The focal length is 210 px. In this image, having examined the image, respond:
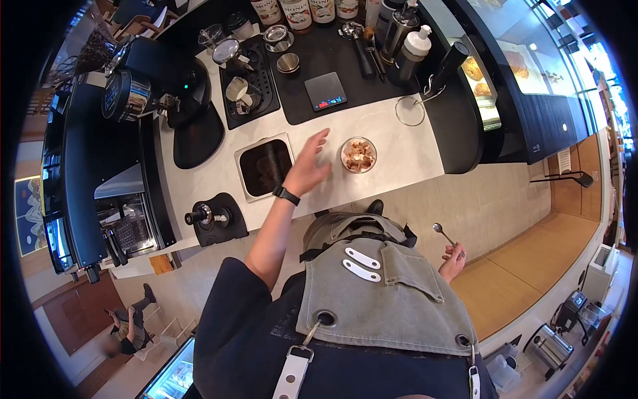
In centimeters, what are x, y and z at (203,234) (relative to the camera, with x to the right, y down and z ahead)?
(-41.2, 11.1, 58.6)

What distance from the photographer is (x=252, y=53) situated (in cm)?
50.9

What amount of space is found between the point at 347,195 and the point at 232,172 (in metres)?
0.344

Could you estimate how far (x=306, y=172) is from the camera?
44.9 centimetres

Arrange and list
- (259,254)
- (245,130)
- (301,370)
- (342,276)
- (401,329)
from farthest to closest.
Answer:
(245,130)
(259,254)
(342,276)
(401,329)
(301,370)

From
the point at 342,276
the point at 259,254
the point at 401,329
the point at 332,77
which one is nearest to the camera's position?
the point at 401,329

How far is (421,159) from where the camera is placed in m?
0.523

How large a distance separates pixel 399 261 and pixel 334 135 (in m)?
0.360

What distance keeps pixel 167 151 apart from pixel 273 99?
17.37 inches

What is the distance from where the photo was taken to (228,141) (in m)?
0.546

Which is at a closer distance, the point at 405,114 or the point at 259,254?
the point at 259,254

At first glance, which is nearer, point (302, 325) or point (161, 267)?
point (302, 325)

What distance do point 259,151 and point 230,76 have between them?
27.9 centimetres

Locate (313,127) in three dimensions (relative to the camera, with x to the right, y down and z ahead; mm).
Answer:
(-36, -200, 530)

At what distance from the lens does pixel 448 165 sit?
19.24 inches

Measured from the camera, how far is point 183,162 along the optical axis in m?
0.559

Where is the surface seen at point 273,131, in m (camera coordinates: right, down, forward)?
(-0.151, -0.194, 0.537)

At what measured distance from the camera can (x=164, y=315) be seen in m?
1.767

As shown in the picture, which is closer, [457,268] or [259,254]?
[259,254]

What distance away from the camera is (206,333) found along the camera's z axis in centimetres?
17.4

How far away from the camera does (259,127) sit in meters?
0.536

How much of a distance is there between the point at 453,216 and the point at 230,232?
158.7 cm

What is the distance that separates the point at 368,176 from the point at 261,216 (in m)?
0.321
